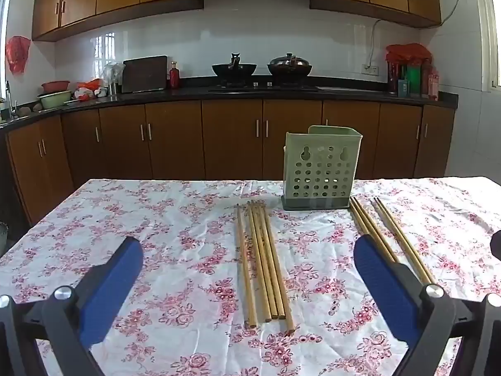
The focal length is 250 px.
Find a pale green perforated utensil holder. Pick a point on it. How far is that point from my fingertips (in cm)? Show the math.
Where the fingertips would meet: at (249, 234), depth ≈ 13.1 cm
Pale green perforated utensil holder: at (322, 168), depth ≈ 43.0 cm
Forward = object depth - fingertip depth = 43.0 - 13.1 = 29.9 cm
Right of the fingertips ≈ 12.6 cm
Down from the fingertips ≈ -3.6 cm
Straight-line distance = √(forward² + right² + down²) = √(29.9² + 12.6² + (-3.6)²) = 32.6 cm
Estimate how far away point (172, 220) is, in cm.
42.3
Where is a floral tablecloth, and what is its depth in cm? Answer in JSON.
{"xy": [177, 354], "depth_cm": 18.9}
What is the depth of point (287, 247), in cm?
35.9
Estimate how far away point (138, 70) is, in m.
1.92
